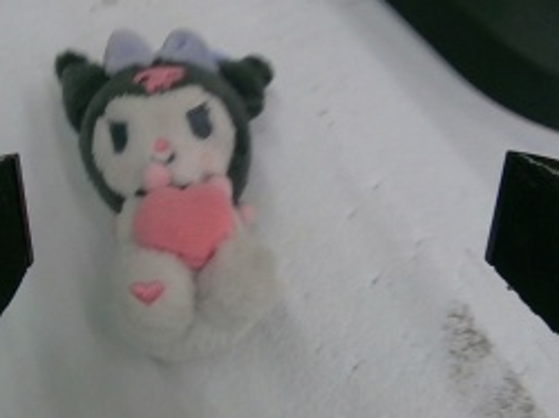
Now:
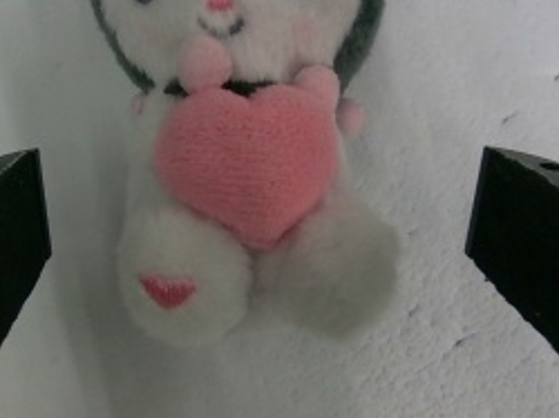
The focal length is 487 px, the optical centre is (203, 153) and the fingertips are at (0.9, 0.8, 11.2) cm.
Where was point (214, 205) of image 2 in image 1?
[169, 241]
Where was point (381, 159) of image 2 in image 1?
[277, 248]
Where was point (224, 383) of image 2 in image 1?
out of view
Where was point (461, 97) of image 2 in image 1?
[320, 204]
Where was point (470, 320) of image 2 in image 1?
[359, 349]
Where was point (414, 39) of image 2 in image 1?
[285, 173]
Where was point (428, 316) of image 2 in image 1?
[329, 351]
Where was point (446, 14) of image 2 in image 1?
[301, 157]
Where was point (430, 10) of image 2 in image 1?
[291, 155]
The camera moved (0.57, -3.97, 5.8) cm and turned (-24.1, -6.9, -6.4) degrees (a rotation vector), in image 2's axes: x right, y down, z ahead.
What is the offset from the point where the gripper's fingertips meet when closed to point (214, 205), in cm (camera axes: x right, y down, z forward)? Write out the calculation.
Same point in image 1: (169, 241)
Lens distortion: small
Corrected for the turn = (169, 241) rotated by (24.1, 6.9, 6.4) degrees = (230, 32)
Disparity in y = 32 - 205 = -173 px
Pixels from centre = 32 - 153 = -121 px
Depth = (focal length * move down - pixels from centre * move ahead) / disparity = (487 * (-3.97) - (-121) * 5.8) / (-173) = (-1933.39 - (-701.8)) / (-173) = -1231.59 / (-173) = 7.1 cm
Right of the camera = (x - centre x) * depth / focal length = (214 - 203) * 7.1 / 487 = 0.2 cm
Down from the camera = (y - centre y) * depth / focal length = (205 - 153) * 7.1 / 487 = 0.8 cm
From the fingertips = (right, down, depth) - fingertips = (0.2, 0.8, 7.1) - (0.9, 0.8, 11.2) = (-0.7, 0.0, -4.1) cm
Is that point where the fingertips would close? maybe
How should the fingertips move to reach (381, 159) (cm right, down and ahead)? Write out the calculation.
Same point in image 1: (277, 248)
Lens distortion: small
Corrected for the turn = (277, 248) rotated by (24.1, 6.9, 6.4) degrees = (340, 51)
Disparity in y = 51 - 159 = -108 px
Pixels from centre = 51 - 153 = -102 px
Depth = (focal length * move down - pixels from centre * move ahead) / disparity = (487 * (-3.97) - (-102) * 5.8) / (-108) = (-1933.39 - (-591.6)) / (-108) = -1341.79 / (-108) = 12.4 cm
Right of the camera = (x - centre x) * depth / focal length = (381 - 203) * 12.4 / 487 = 4.5 cm
Down from the camera = (y - centre y) * depth / focal length = (159 - 153) * 12.4 / 487 = 0.2 cm
From the fingertips = (right, down, depth) - fingertips = (4.5, 0.2, 12.4) - (0.9, 0.8, 11.2) = (3.6, -0.6, 1.2) cm
Is that point where the fingertips would close? maybe
